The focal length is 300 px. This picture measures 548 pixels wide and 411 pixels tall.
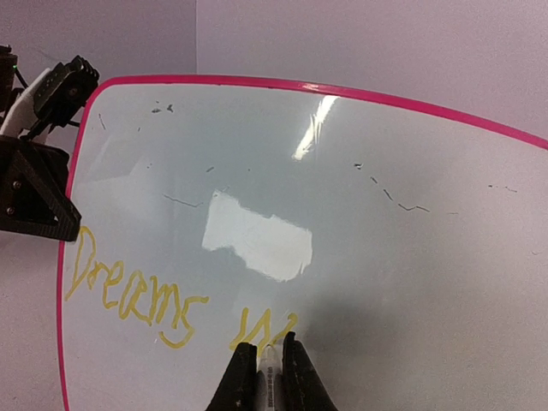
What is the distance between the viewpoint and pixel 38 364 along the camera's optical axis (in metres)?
0.238

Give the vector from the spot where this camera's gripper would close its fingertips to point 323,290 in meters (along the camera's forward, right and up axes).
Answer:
(0.047, 0.025, 0.010)

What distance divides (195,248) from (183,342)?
2.23 inches

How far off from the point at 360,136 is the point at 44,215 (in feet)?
0.719

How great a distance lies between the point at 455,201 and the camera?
0.128m

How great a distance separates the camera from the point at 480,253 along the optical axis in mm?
124

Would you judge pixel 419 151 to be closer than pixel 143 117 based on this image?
Yes

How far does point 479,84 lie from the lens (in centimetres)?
37.9

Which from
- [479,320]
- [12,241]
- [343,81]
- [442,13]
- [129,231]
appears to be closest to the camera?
[479,320]

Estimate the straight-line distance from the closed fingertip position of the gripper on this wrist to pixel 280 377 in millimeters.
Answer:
16

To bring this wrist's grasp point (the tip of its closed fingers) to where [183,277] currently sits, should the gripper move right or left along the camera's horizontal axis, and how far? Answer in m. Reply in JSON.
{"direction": "left", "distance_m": 0.049}

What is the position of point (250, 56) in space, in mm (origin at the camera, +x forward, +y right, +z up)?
(645, -41, 360)

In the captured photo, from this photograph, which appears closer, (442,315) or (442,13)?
(442,315)

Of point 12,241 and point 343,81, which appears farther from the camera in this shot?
point 343,81

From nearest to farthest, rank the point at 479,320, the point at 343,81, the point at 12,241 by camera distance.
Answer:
the point at 479,320 → the point at 12,241 → the point at 343,81

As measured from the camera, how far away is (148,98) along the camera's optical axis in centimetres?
16.7

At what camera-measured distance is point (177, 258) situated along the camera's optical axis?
15.8 centimetres

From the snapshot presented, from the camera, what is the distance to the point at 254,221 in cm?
15.0

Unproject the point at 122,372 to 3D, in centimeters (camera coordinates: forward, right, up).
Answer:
(16.3, -9.9, -11.3)

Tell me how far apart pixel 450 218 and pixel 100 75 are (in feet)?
2.296

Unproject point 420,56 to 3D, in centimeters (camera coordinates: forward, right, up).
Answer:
(42.5, 26.8, 26.2)

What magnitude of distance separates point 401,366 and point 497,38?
1.656 ft

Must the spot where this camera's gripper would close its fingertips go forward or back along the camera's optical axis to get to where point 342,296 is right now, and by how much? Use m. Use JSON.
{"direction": "forward", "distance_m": 0.045}

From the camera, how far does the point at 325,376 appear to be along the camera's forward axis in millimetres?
137

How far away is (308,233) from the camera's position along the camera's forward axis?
5.66 inches

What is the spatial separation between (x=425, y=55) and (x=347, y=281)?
0.472 metres

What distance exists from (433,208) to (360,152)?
0.047 m
